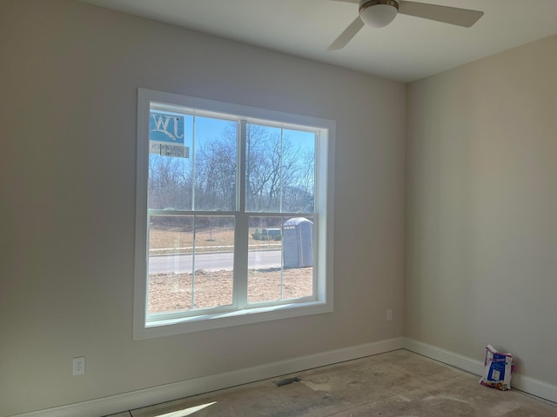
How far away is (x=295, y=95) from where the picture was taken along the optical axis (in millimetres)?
3443

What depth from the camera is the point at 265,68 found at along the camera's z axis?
3.27 meters

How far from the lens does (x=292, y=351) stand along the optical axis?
3385 mm

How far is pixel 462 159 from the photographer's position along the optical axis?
3.59m

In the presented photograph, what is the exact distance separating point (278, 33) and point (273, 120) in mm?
693

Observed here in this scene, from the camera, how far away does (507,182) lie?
10.6 ft

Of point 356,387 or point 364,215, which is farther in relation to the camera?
point 364,215

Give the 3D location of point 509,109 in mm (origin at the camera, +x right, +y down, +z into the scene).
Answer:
(1957, -844, 3227)

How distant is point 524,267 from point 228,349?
2491 mm

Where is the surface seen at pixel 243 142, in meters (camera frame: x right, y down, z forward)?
(-0.30, -0.56, 3.22)

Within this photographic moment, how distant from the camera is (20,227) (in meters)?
2.39

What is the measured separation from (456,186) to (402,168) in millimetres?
640

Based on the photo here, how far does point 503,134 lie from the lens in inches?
129

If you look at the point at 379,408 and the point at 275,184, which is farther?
the point at 275,184

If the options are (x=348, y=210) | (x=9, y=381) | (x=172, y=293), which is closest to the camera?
(x=9, y=381)

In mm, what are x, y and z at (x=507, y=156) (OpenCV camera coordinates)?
(1948, -440, 3236)

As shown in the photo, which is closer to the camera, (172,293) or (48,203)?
(48,203)

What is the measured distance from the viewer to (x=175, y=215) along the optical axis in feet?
9.70

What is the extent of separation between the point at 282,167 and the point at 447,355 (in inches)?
94.1

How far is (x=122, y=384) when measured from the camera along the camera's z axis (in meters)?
2.66

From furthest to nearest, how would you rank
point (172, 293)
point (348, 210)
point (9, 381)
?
point (348, 210) → point (172, 293) → point (9, 381)

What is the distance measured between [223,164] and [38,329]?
1.73 metres

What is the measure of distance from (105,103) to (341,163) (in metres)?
2.12
